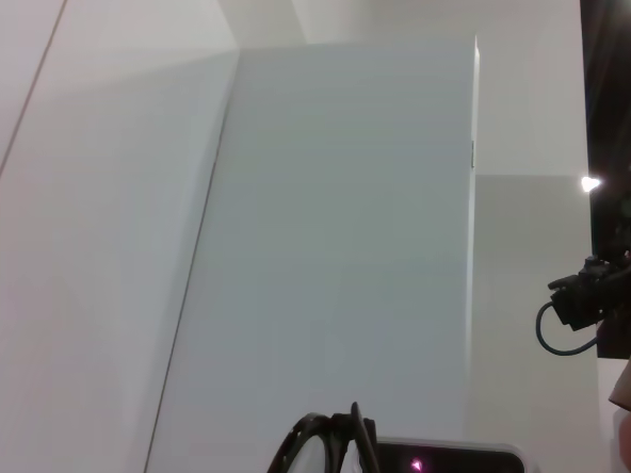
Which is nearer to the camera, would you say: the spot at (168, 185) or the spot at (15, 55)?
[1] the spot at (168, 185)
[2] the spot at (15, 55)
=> [2]
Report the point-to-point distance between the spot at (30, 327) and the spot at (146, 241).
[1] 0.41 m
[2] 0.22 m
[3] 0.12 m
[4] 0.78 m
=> [2]
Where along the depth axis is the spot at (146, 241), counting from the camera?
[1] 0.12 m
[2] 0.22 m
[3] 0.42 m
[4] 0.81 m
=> [4]
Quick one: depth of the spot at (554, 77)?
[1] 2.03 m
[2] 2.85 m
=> [1]
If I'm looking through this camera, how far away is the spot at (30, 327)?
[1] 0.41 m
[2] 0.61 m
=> [2]
